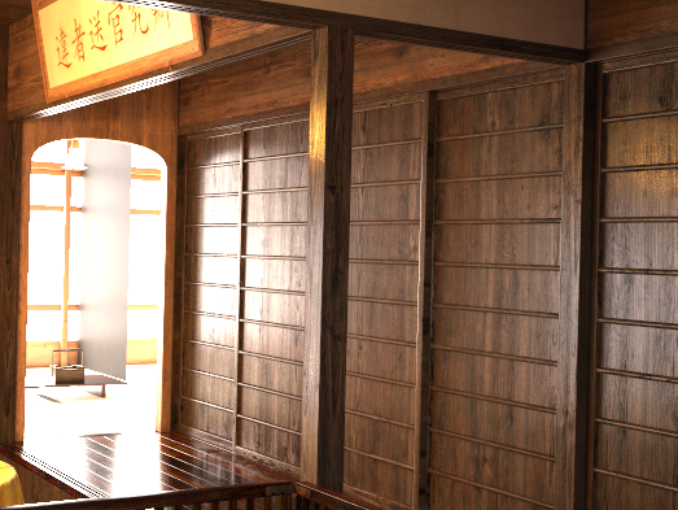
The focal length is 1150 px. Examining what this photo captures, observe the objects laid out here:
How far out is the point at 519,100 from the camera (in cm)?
487

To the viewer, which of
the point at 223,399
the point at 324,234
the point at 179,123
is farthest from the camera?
the point at 179,123

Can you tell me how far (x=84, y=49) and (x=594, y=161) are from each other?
2704 mm

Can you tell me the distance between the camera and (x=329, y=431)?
152 inches

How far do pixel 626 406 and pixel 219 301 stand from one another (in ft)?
11.6

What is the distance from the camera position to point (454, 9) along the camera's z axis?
4.11 meters

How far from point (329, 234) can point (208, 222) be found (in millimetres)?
3727

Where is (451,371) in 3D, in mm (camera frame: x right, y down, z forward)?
(513, 531, 5233)

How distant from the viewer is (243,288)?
6.90 metres

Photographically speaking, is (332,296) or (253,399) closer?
(332,296)

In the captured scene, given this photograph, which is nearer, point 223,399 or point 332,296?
point 332,296

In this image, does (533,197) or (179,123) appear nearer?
(533,197)

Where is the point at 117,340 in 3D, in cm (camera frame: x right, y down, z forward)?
(-209, 81, 1083)

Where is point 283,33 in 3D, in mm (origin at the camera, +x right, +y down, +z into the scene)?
(-199, -790, 4092)

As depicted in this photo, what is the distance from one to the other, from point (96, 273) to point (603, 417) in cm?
774

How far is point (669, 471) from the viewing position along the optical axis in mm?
4126

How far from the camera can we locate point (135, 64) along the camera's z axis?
207 inches

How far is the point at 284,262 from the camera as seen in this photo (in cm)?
650

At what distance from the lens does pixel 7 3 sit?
21.4ft

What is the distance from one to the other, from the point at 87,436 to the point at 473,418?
10.9ft

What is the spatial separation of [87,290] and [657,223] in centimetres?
826

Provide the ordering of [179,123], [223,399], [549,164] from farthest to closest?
[179,123]
[223,399]
[549,164]

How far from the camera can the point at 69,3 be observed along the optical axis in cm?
585
